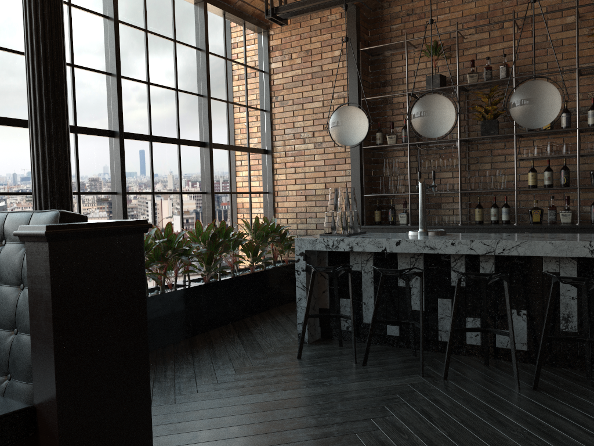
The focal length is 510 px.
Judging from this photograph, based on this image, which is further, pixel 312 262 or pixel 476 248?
pixel 312 262

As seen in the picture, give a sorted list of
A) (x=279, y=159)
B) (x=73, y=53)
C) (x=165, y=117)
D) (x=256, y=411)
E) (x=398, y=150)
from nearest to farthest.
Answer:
(x=256, y=411)
(x=73, y=53)
(x=165, y=117)
(x=398, y=150)
(x=279, y=159)

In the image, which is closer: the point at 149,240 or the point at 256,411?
the point at 256,411

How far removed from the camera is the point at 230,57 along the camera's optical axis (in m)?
6.13

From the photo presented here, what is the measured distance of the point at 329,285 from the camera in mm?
4451

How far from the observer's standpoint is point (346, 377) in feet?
11.5

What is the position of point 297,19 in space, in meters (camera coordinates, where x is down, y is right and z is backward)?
(-2.55, 0.01, -6.46)

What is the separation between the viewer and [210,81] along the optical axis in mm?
5833

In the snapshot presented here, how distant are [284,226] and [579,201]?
3.21 metres

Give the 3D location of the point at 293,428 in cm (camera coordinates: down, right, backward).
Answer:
(110, -2, -274)

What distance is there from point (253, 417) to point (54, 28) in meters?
2.38

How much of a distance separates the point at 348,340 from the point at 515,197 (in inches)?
93.3

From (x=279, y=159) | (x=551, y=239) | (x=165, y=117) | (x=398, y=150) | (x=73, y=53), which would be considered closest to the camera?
(x=551, y=239)

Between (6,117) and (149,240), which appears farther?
(149,240)

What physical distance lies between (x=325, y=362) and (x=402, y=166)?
307 cm

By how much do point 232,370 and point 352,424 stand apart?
1222 mm

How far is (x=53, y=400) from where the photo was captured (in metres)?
1.82

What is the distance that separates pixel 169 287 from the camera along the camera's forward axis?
15.8 ft

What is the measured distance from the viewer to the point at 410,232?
4.22 metres

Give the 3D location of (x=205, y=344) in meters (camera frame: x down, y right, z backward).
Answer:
(1.05, -0.80, -4.46)

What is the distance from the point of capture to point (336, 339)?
4465 mm

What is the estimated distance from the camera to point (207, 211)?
5.75m

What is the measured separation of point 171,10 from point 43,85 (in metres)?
3.00
